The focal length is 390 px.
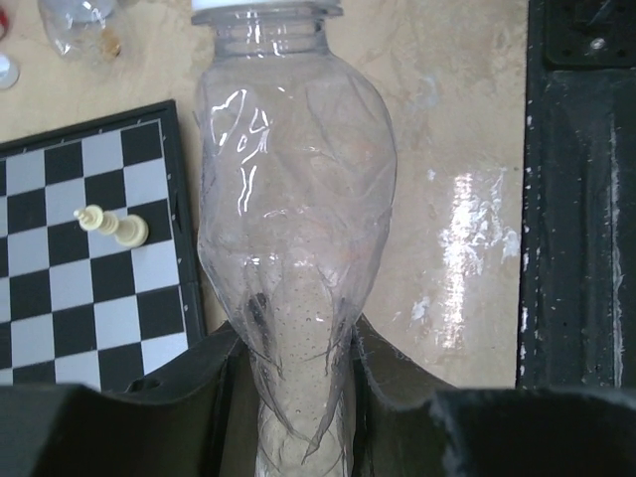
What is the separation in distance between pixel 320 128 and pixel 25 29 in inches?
18.41

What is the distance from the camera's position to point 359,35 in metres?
0.34

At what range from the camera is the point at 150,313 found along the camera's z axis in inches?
11.61

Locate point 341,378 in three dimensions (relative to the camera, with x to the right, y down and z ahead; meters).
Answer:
(0.004, 0.031, 0.088)

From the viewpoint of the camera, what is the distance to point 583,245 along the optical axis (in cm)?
28.5

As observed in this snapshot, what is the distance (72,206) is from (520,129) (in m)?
0.37

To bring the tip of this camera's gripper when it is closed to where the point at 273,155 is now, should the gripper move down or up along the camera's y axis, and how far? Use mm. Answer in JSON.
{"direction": "up", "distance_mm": 41}

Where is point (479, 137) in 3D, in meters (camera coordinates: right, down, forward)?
(0.126, -0.085, 0.314)

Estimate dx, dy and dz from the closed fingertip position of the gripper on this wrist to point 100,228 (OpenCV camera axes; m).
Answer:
(-0.144, -0.034, 0.113)

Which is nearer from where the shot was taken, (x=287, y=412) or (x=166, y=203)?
(x=287, y=412)

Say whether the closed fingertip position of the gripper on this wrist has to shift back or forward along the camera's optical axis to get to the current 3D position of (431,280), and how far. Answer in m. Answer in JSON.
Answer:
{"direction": "forward", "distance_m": 0.149}

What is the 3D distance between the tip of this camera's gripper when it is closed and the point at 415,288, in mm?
169

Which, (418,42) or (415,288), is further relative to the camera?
(418,42)

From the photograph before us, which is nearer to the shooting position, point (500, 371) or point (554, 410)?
point (554, 410)

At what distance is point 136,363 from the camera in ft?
0.95

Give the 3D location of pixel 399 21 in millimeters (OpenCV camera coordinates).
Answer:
(67, -196, 342)

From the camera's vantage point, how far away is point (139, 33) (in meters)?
0.37

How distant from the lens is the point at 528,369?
0.904 ft

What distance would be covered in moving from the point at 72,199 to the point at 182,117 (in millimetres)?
115

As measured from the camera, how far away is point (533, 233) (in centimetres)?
29.3

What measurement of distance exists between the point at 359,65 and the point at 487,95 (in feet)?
0.37

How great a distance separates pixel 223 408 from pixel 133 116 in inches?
12.84

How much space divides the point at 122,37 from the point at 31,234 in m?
0.20

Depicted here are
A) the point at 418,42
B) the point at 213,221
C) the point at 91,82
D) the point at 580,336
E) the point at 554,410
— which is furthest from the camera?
the point at 91,82

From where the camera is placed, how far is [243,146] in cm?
7.6

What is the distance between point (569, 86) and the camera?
30.9 cm

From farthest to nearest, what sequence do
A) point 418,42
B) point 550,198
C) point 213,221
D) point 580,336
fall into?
point 418,42
point 550,198
point 580,336
point 213,221
